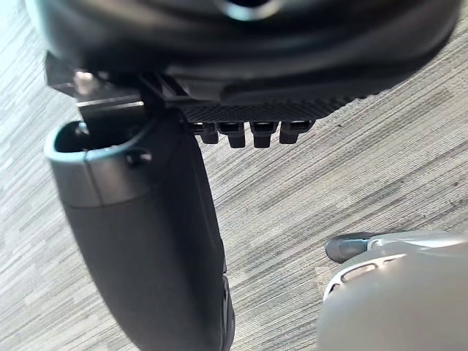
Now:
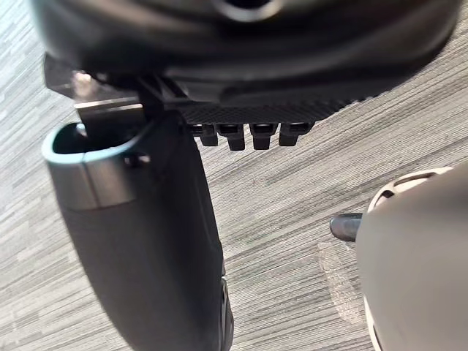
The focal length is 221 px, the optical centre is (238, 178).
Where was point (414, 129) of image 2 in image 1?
[395, 148]
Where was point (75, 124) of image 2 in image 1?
on the gripper
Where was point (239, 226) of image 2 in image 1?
[236, 255]
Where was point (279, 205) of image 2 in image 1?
[273, 232]
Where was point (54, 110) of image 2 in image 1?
hidden
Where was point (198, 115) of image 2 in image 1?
on the gripper
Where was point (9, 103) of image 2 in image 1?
[14, 150]
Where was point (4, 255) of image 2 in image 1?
[12, 299]
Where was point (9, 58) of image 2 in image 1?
[13, 107]
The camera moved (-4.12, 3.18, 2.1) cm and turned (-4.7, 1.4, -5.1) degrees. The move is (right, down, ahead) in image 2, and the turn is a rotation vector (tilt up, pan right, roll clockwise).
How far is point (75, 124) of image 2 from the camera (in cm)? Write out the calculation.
Match in image 1: it moves with the camera, so can't triangulate
Depth by eye ≈ 5.2 cm
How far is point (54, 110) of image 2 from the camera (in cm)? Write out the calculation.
Match in image 1: hidden, so can't triangulate
Depth by eye ≈ 99.4 cm
